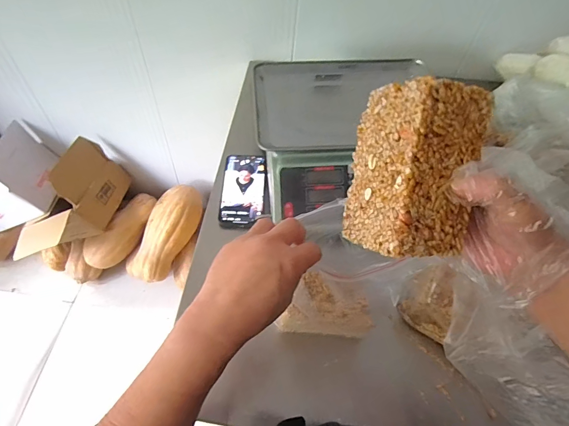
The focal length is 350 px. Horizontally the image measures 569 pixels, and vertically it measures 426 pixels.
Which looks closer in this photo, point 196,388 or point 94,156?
point 196,388

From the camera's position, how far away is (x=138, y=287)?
135.1 centimetres

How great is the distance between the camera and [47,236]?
119.3cm

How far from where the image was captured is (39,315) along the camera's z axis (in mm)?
1205

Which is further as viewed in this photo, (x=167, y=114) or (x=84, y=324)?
(x=84, y=324)

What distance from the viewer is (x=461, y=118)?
239 millimetres

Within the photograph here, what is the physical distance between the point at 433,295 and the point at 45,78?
1168 millimetres

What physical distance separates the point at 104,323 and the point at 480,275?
4.478 feet

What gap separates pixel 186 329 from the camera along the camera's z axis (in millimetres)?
241

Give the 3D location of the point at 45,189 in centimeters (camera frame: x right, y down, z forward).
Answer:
(-87.2, -8.7, 117.9)

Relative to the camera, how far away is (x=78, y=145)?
3.545ft

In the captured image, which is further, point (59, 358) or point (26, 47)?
point (59, 358)

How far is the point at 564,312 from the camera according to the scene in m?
0.27

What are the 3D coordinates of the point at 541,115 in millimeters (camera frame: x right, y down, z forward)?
(450, -172, 655)

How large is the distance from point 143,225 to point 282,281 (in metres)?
1.11

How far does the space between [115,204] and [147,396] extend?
3.608 ft

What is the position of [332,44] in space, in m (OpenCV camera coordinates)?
(0.111, -0.399, 0.832)

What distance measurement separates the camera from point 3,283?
4.191 ft

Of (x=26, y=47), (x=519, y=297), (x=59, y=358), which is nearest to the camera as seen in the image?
(x=519, y=297)

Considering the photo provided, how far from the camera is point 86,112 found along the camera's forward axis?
1092 millimetres

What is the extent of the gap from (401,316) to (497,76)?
0.63 metres

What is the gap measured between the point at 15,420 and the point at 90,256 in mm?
573

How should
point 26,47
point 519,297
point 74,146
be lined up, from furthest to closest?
point 74,146
point 26,47
point 519,297
